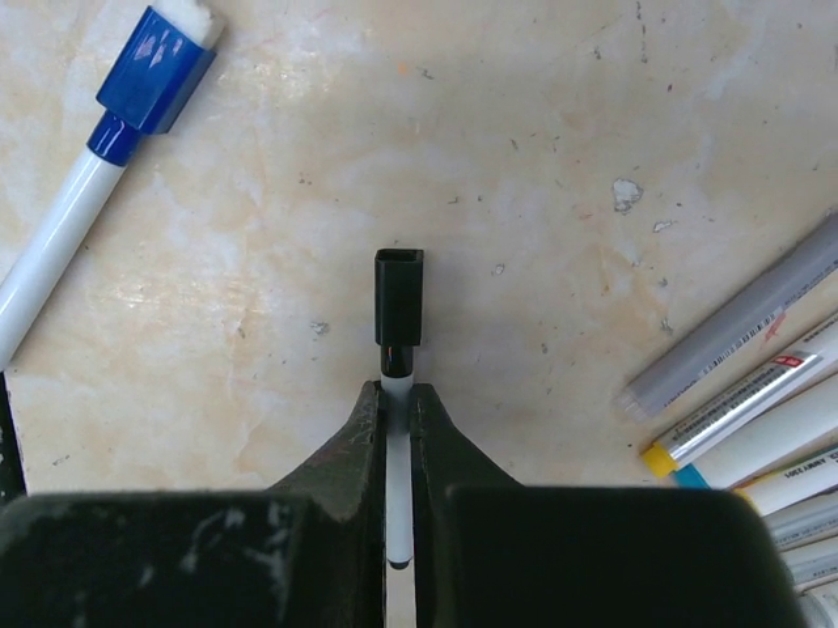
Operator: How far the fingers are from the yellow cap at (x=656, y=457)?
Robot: Estimated at 3.3 in.
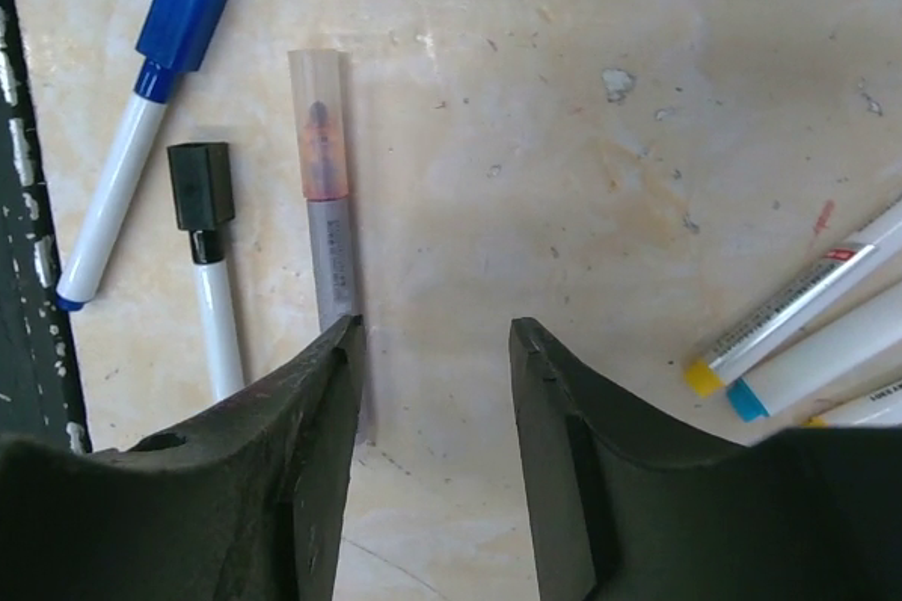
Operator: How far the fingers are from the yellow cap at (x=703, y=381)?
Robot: Estimated at 3.0 in.
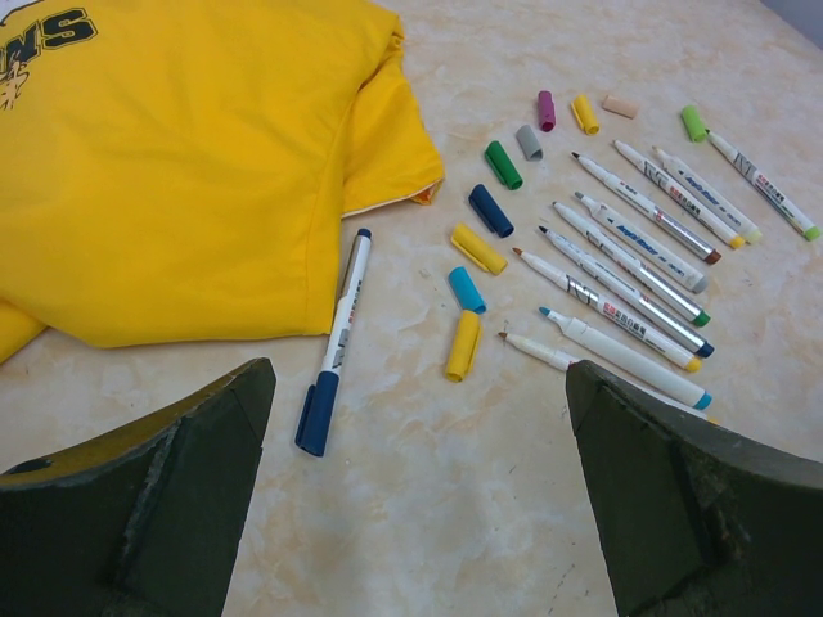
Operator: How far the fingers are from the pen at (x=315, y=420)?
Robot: Estimated at 4.3 in.
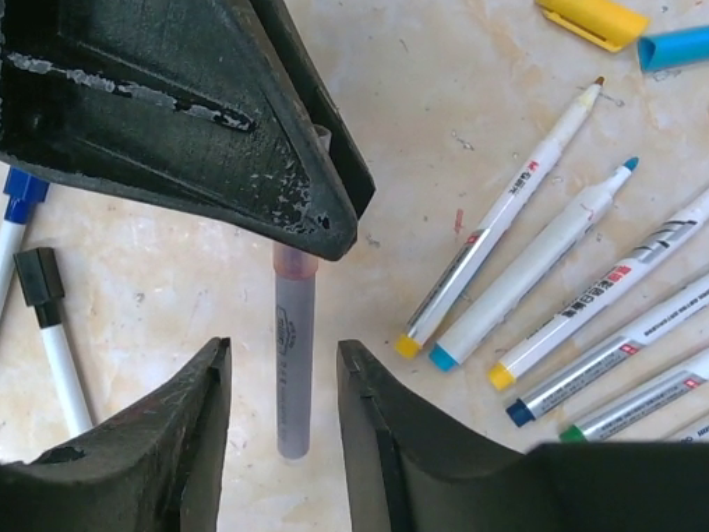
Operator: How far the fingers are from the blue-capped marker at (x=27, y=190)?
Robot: Estimated at 5.7 in.
